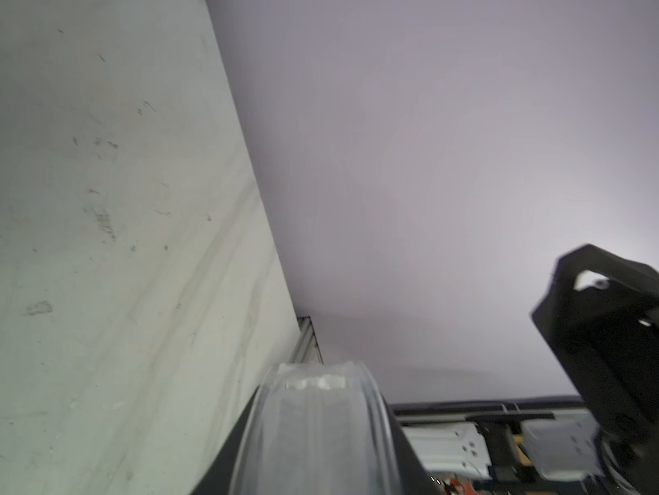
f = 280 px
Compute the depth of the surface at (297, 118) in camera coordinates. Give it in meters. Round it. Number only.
0.59

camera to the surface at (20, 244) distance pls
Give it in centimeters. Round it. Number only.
19

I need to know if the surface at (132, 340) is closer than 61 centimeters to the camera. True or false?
true

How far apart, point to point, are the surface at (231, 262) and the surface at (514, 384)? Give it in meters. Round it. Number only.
0.70

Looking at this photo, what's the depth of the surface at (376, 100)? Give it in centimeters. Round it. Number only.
56

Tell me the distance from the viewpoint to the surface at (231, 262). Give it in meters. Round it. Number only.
0.44

